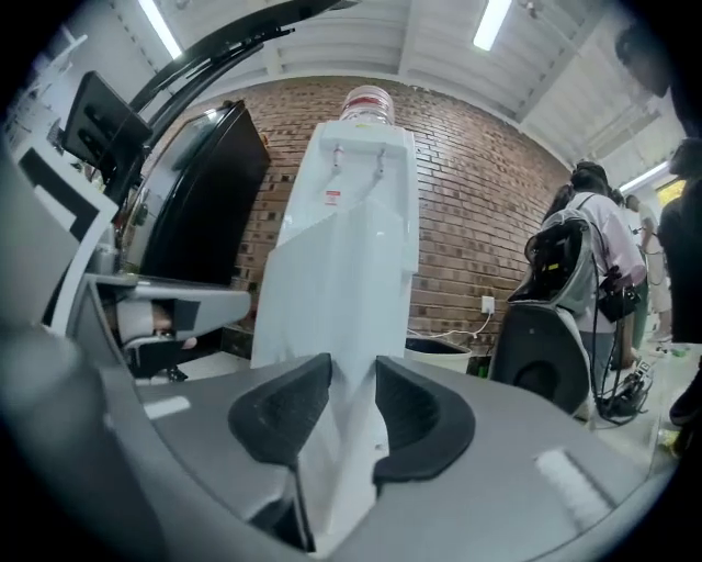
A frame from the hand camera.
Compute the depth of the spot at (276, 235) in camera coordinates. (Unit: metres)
around 0.725 m
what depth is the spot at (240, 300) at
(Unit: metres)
around 0.117 m
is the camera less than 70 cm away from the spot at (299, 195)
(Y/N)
Y
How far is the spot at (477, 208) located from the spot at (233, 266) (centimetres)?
around 133.2 cm
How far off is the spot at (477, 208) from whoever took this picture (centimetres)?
around 78.6 cm
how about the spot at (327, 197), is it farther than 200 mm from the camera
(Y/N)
Y
